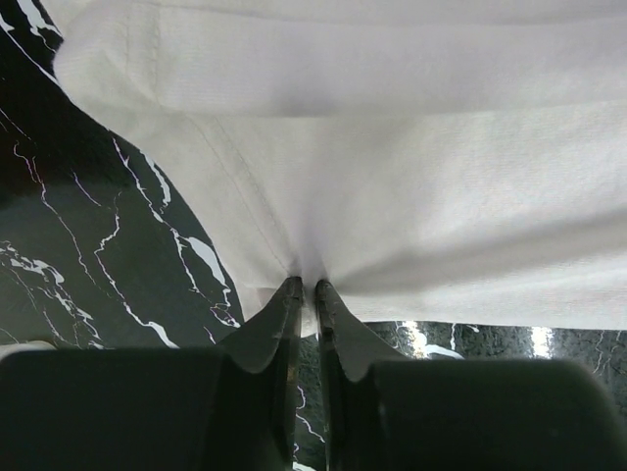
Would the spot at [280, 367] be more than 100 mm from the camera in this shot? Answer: no
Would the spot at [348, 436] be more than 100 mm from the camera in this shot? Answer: no
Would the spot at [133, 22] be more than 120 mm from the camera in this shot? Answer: no
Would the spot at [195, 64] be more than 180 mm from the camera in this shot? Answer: no
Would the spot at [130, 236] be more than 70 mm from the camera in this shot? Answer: yes
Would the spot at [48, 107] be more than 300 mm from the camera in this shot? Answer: no
